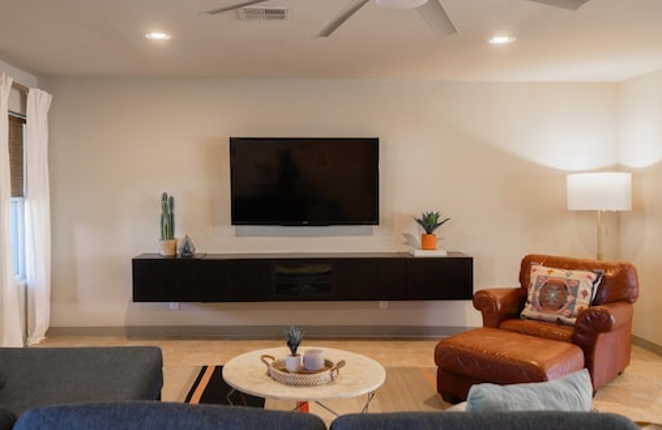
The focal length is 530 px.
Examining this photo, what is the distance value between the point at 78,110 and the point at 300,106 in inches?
80.9

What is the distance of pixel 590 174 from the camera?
4545 millimetres

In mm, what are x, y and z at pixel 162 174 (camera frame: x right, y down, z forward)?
(-1567, -377, 4787)

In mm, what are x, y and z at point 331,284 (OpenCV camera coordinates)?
(-5, 603, 4617)

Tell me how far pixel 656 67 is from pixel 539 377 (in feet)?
9.75

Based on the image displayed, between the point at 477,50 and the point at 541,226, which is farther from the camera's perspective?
the point at 541,226

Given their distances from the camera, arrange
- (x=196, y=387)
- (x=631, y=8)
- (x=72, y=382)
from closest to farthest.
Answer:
(x=72, y=382) → (x=631, y=8) → (x=196, y=387)

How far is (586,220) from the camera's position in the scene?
201 inches

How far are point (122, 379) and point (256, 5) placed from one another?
2.08 meters

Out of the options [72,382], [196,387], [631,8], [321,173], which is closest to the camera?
[72,382]

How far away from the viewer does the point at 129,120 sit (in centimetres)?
475

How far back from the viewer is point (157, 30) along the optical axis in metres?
3.28

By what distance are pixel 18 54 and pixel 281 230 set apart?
8.47 feet

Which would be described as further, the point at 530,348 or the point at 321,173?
the point at 321,173

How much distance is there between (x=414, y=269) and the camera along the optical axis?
463 cm

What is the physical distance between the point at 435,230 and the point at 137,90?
306 cm

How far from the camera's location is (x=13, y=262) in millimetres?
4199

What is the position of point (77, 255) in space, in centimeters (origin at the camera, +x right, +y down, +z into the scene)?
(-235, 38, 476)

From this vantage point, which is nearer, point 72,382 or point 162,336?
point 72,382

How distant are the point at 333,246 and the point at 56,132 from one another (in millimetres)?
2774

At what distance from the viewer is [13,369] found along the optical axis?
2.57m

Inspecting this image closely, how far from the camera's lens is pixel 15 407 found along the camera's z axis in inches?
85.6

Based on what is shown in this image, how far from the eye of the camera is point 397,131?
16.3ft
